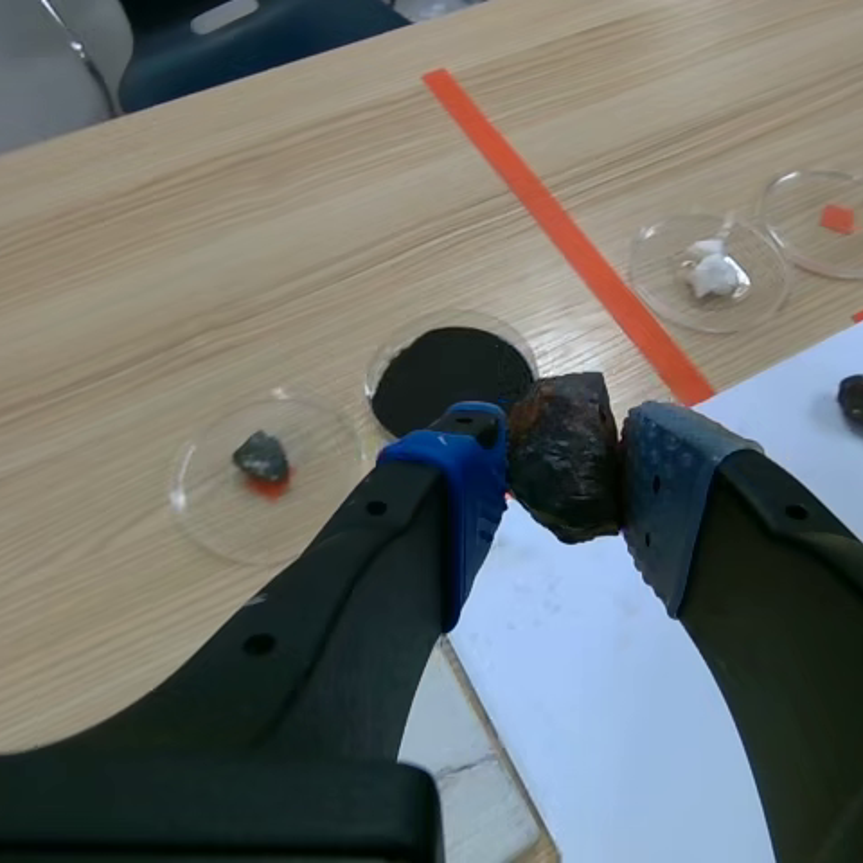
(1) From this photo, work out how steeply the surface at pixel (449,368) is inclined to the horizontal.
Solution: ~1 degree
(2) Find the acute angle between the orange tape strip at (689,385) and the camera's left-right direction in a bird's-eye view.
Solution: ~65 degrees
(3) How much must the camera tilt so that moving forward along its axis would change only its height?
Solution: ~32 degrees
